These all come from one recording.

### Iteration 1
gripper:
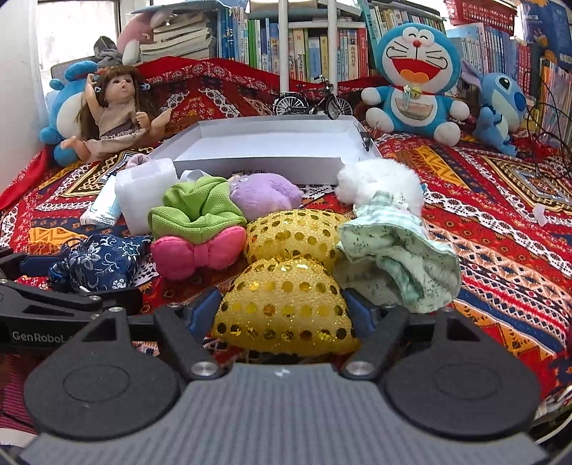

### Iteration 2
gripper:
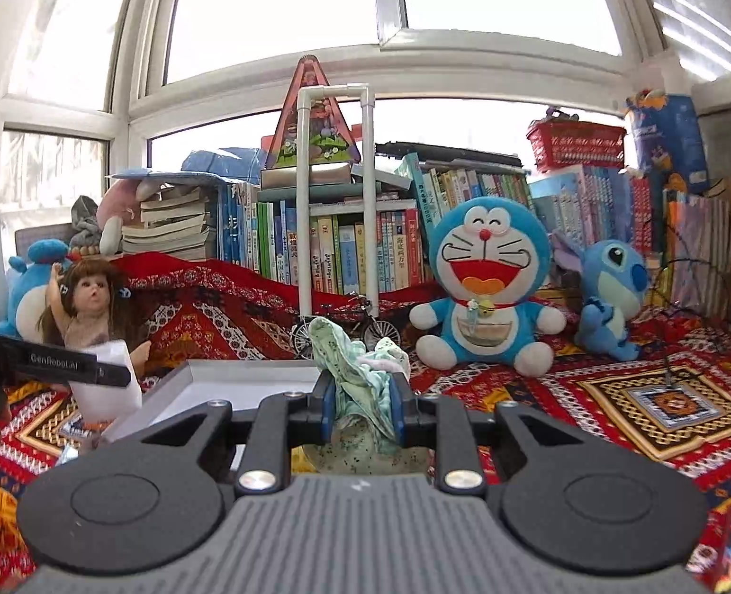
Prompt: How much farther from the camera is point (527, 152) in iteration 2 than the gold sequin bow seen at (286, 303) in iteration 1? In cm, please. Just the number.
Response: 56.6

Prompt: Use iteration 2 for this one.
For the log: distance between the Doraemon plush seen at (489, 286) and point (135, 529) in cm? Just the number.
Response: 45.0


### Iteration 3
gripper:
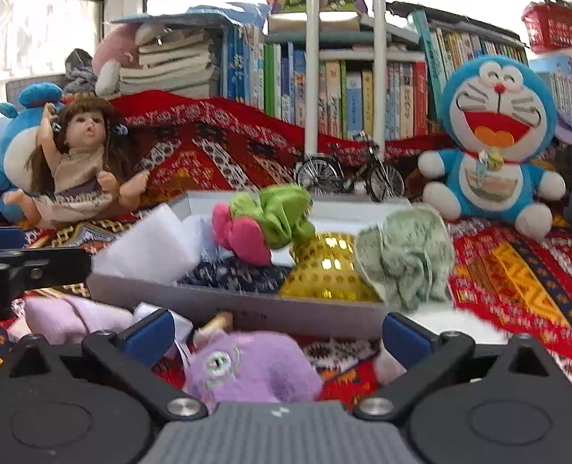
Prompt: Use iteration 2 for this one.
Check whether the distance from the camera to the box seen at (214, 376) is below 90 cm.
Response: yes


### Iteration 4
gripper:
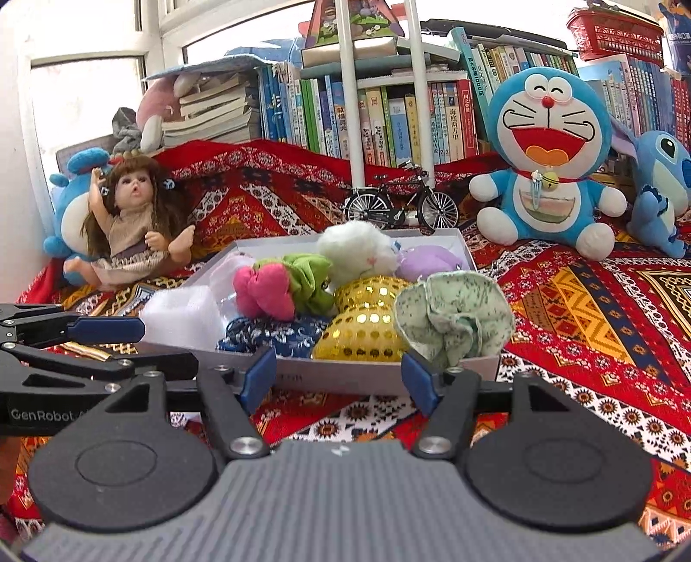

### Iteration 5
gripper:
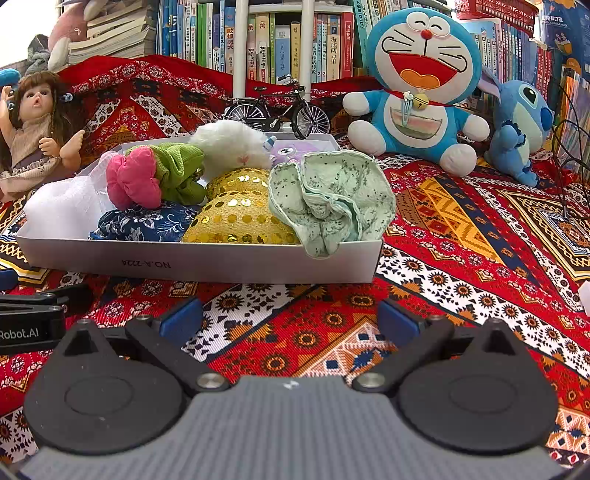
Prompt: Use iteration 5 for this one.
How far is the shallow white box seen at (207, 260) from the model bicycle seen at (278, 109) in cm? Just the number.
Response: 33.9

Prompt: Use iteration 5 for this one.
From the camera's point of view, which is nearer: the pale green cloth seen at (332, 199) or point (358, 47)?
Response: pale green cloth seen at (332, 199)

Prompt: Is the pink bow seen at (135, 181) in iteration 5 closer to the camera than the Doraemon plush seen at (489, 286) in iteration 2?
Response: yes

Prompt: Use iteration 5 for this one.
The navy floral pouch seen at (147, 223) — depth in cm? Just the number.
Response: 16.6

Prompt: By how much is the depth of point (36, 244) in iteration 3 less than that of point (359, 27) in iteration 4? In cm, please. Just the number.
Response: 9.1

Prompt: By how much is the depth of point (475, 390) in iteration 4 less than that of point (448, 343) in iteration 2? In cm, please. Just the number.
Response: 41.6

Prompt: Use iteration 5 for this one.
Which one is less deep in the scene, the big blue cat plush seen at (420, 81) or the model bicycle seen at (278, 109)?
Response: big blue cat plush

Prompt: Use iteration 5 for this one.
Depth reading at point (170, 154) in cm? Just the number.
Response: 18.2

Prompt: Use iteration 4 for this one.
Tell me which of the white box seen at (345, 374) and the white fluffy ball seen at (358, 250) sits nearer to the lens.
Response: white box

